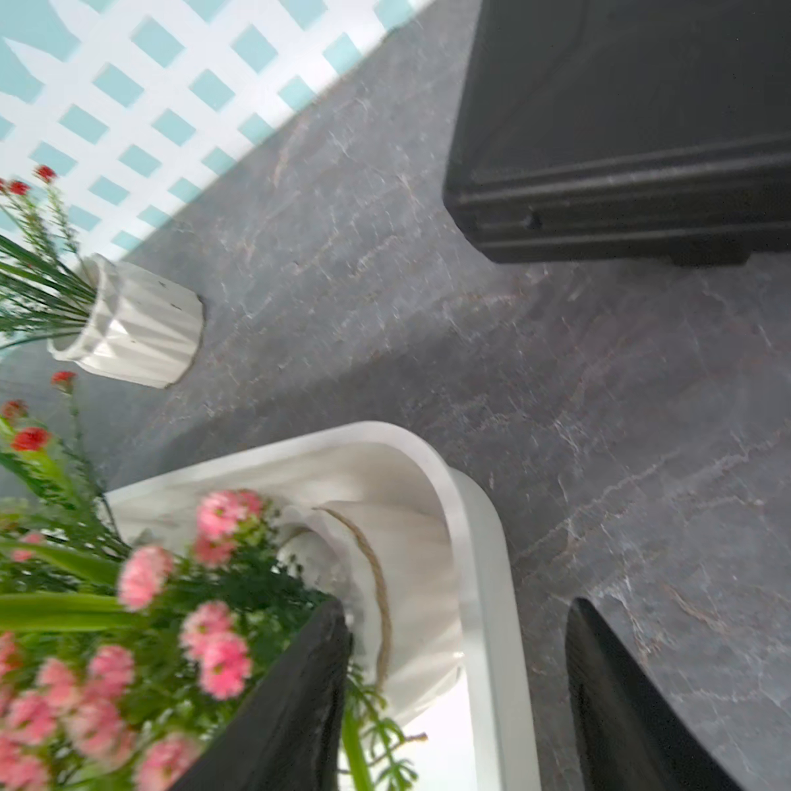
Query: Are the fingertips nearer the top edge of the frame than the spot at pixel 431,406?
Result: No.
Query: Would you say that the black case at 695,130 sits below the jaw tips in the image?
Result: No.
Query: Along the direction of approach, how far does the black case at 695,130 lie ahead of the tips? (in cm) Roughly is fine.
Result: 11 centimeters ahead.
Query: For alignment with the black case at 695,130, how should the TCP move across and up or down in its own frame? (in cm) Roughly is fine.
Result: Aligning the claw with the black case at 695,130 in the end effector's frame takes 8 centimeters right and 9 centimeters up.
